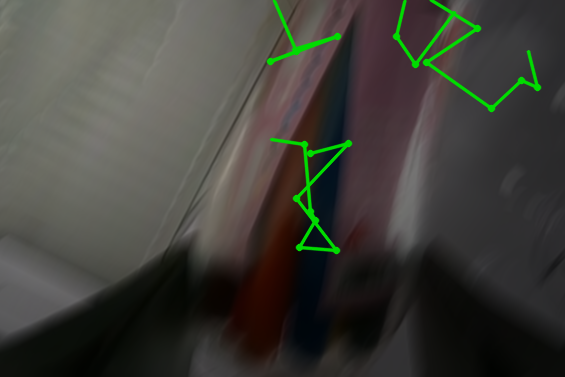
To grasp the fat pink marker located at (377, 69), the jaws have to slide right.
